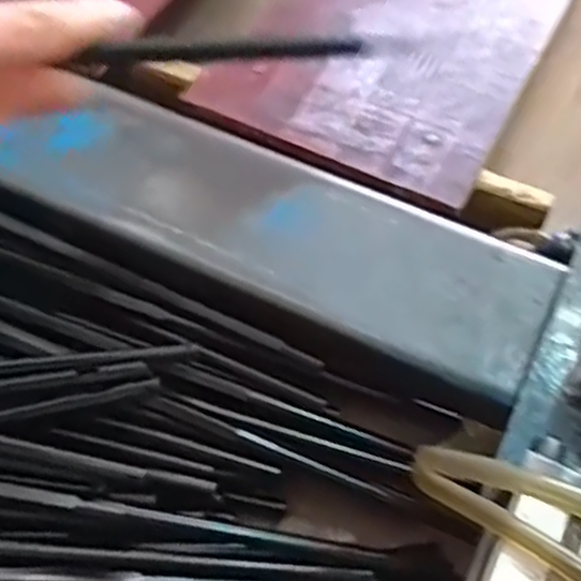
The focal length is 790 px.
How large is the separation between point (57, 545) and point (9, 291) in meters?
0.134

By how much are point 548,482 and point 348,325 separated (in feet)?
0.444

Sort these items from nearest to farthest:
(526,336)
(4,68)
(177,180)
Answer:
(4,68)
(526,336)
(177,180)

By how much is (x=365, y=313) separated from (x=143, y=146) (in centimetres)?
14.8

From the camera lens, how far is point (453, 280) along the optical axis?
0.376 meters

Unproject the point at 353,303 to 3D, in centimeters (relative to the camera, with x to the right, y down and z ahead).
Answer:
(3.0, 0.6, 37.8)

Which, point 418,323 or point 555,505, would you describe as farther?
point 418,323

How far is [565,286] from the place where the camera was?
14.33 inches

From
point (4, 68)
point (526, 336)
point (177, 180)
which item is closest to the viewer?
point (4, 68)

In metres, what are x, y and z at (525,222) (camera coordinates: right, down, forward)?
(0.130, -0.037, 0.427)

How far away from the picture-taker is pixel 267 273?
0.388 meters

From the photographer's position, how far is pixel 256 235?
0.397 m

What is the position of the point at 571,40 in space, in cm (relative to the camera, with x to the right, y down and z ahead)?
(20.3, -18.0, 55.1)

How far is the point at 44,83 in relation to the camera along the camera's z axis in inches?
10.62

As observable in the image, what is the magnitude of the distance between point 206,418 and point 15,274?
0.135 metres

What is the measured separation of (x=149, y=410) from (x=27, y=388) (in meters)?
0.056

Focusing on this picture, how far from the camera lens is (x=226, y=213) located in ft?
1.316

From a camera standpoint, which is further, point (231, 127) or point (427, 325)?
point (231, 127)

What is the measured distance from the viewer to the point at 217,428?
0.389 metres

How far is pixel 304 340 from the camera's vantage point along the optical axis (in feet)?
1.330

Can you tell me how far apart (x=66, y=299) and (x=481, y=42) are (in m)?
0.292

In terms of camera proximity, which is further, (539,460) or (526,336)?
(526,336)

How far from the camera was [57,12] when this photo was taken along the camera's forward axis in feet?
0.861
